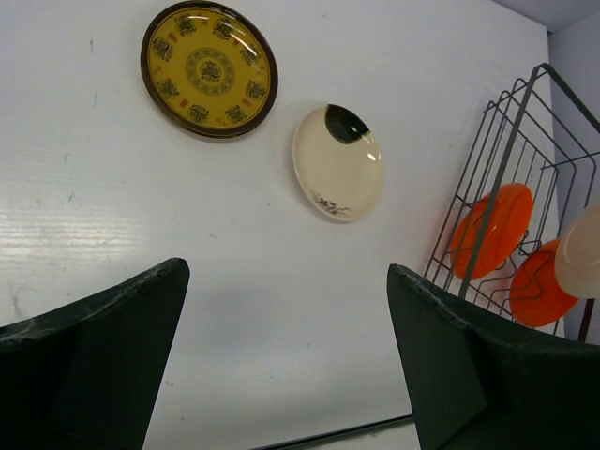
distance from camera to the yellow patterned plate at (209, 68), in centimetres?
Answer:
41.5 centimetres
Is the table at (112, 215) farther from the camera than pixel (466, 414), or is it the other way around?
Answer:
the table at (112, 215)
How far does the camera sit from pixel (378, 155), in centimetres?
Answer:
51.7 centimetres
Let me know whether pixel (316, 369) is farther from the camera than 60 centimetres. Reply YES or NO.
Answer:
NO
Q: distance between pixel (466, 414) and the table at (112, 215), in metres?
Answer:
0.369 metres
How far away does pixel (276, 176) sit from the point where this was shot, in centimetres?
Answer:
44.8 centimetres
